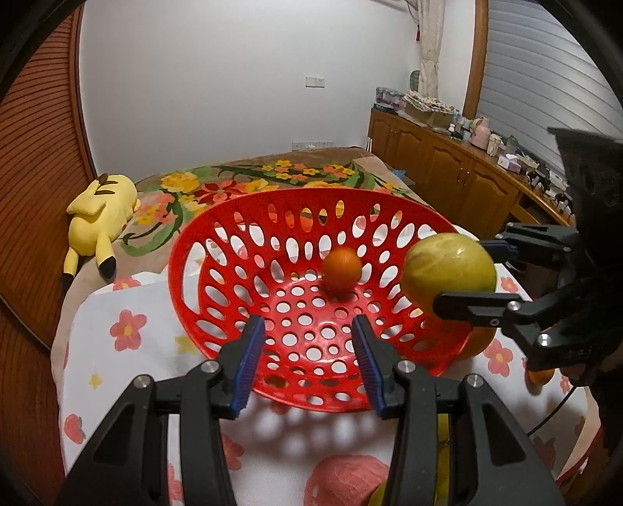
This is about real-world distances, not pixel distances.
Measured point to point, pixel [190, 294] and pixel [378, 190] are 39.9 inches apart.
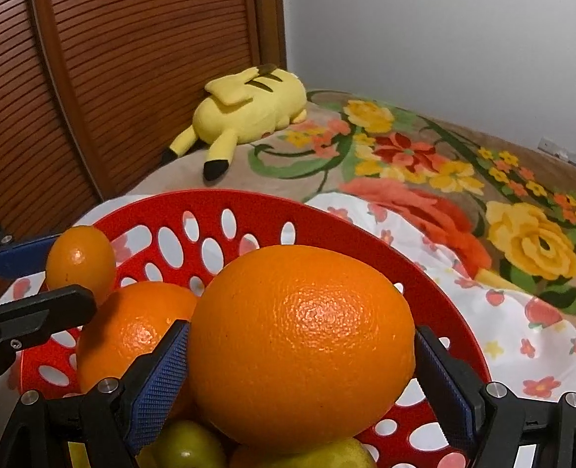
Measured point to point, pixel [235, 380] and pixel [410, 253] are 21.6 inches apart.
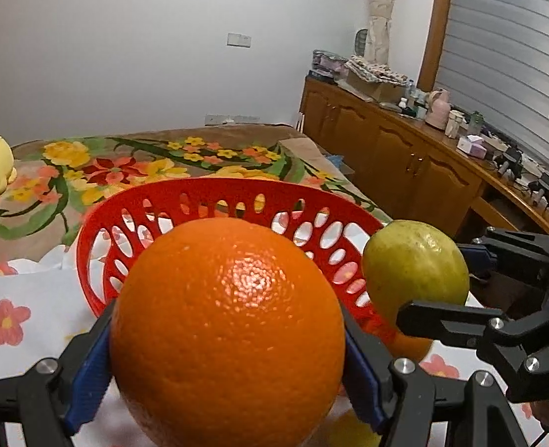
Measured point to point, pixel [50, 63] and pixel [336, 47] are 82.4 inches apart.
